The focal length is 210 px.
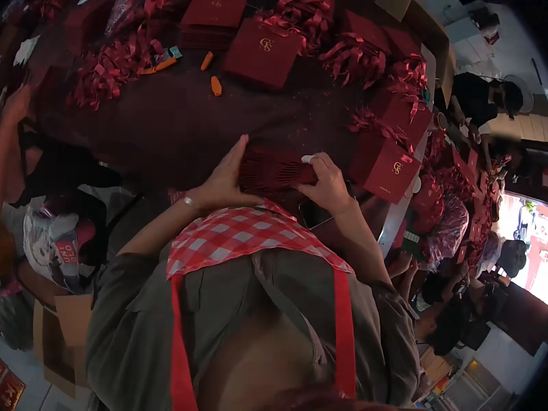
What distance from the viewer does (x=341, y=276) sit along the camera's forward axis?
209 millimetres

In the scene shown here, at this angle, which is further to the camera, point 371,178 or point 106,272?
point 371,178

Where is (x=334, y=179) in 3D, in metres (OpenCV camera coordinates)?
(0.116, -0.048, 0.386)

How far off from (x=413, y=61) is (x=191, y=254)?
77.0 cm

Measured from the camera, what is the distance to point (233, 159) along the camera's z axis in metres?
0.389

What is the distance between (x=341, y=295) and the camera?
0.630 feet

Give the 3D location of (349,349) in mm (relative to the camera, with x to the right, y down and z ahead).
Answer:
(72, 129, 150)

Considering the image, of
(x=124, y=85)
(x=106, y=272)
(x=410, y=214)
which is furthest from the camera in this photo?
(x=410, y=214)

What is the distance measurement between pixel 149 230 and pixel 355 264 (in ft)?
1.275

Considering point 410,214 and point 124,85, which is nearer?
point 124,85

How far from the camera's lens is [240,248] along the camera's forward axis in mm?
194

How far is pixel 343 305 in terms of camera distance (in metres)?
0.183

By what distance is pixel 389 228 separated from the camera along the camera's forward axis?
63.5 centimetres

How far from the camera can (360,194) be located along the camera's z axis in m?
0.584

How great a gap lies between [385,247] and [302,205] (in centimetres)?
35.9

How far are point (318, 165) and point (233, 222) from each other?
0.214 meters

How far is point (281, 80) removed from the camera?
0.412m

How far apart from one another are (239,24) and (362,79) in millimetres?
367

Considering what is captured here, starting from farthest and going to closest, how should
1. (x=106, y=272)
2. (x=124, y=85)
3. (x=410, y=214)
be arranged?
(x=410, y=214) > (x=124, y=85) > (x=106, y=272)

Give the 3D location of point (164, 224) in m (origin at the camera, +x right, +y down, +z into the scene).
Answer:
(-0.188, 0.032, 0.328)

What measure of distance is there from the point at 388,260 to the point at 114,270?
1147 mm

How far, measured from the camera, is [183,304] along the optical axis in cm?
15.6
